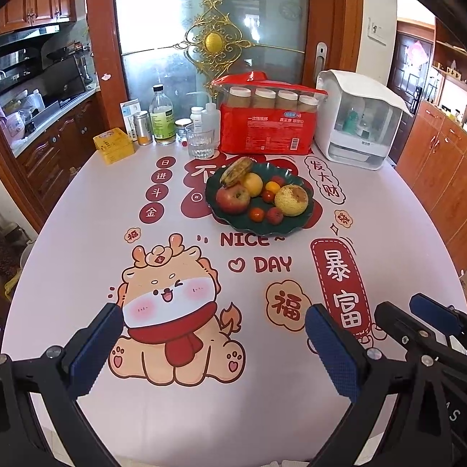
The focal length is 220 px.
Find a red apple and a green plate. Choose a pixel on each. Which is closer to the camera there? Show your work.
Red apple: pixel (234, 200), depth ≈ 41.0 cm
Green plate: pixel (266, 171), depth ≈ 52.2 cm
Comparison: 41.0 < 52.2
Closer to the camera: red apple
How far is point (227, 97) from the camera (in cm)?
47.6
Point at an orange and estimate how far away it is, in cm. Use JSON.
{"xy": [273, 187], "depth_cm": 46.2}
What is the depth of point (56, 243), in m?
0.423
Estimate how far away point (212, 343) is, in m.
0.304
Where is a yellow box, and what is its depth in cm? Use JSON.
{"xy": [114, 144], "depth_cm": 59.1}
